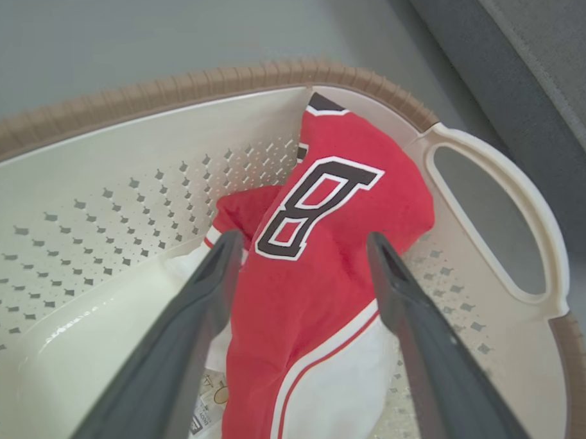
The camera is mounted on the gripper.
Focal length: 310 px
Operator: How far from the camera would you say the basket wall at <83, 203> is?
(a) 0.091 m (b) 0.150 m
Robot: (b)
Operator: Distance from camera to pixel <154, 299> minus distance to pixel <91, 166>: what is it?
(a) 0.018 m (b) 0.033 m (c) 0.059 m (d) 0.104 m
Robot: (d)
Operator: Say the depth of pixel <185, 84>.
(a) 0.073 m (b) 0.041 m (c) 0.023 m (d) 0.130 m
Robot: (d)
